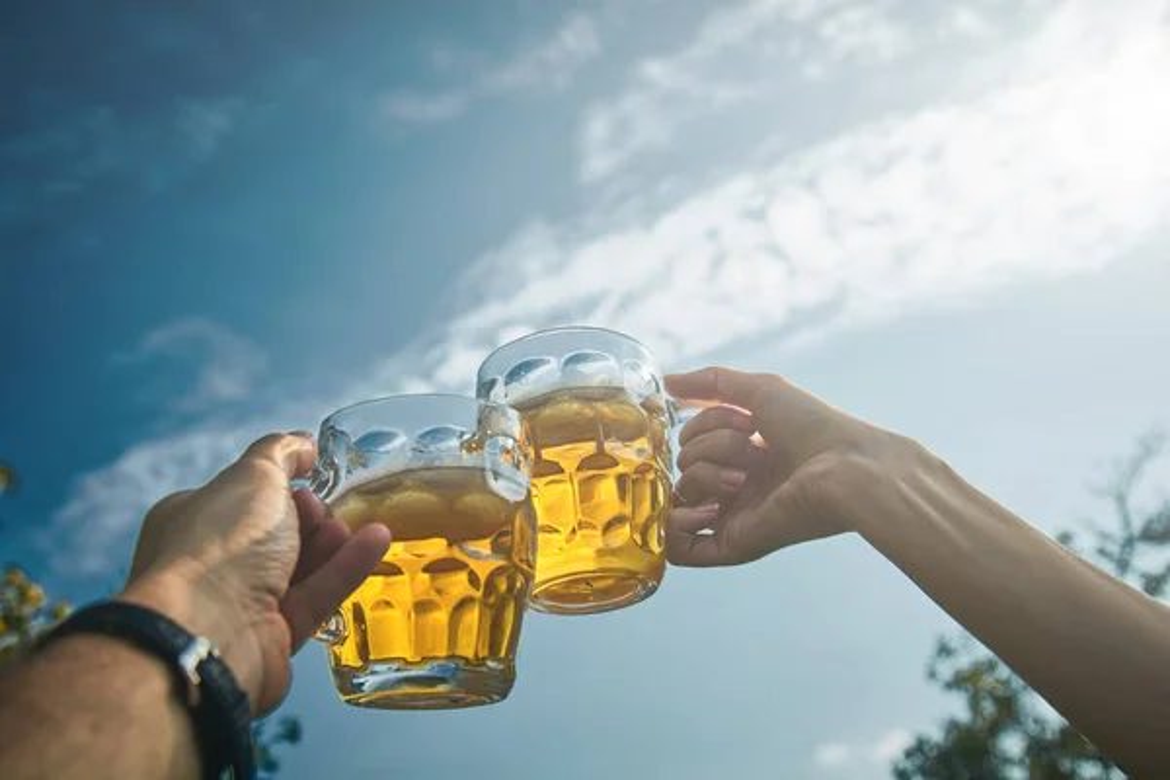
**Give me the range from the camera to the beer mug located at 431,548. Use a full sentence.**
The beer mug located at 431,548 is at a depth of 0.658 meters.

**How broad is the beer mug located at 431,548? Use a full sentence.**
A grasp on the beer mug located at 431,548 requires a jaw opening of about 0.082 meters.

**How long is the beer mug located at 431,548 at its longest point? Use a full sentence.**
The object referred to as the beer mug located at 431,548 is roughly 0.130 meters long.

